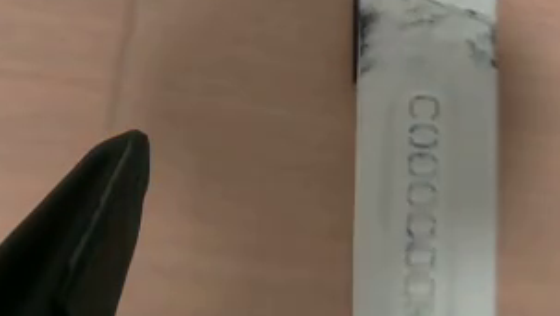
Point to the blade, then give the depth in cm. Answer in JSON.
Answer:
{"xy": [424, 298], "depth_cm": 17.9}

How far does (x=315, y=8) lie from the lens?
0.221 m

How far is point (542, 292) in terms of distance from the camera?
0.618 ft

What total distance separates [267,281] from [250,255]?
0.033ft

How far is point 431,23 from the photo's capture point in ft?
0.649

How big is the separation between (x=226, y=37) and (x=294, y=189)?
0.200ft

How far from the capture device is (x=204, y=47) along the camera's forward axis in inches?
8.68

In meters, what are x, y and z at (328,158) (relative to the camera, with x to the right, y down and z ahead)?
(0.016, 0.000, 0.206)

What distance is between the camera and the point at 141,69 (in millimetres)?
220

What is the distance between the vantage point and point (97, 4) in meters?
0.228

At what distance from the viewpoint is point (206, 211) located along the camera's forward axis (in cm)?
20.5

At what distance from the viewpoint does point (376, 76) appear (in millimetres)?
200

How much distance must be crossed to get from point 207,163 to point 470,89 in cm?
9.1

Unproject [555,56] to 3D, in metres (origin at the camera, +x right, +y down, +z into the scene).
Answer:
(0.098, -0.036, 0.207)

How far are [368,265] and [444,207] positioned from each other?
30 millimetres
